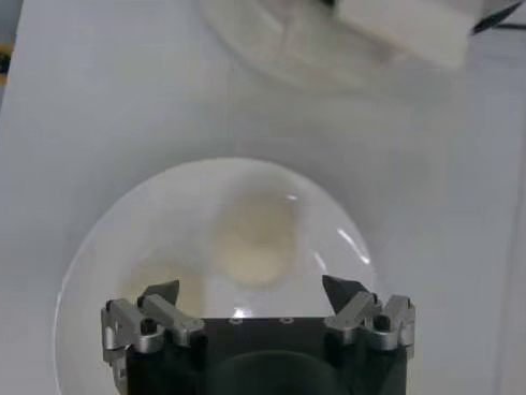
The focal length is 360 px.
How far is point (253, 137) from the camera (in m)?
0.365
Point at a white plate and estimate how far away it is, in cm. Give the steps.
Position in the image: (151, 242)
Endpoints: (55, 313), (340, 207)
Span in the image = √((340 - 55)² + (313 - 207)²) = 304 px
True span ≈ 28.0 cm
Depth = focal length × true span / span in the image = 360 × 28.0 / 304 = 33.2 cm
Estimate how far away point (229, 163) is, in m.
0.332
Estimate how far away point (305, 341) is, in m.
0.150
